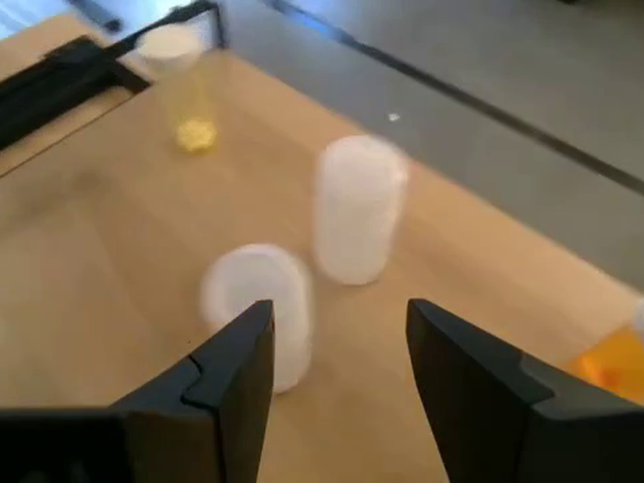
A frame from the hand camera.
Operator: Camera distance of the point at (334, 311), in inches? Tell me briefly.
Robot: It's about 7.4 inches away.
Operator: What is the depth value of the point at (348, 401), in inches? Tell me briefly.
Robot: That's 6.6 inches.
Operator: Report the depth value at the point at (486, 165). I need it in inches. Tell me briefly.
Robot: About 63.5 inches from the camera.
Operator: Guess how far the point at (145, 140) is from the lens. I need it in inches. Tell me briefly.
Robot: The point at (145, 140) sits about 9.3 inches away.
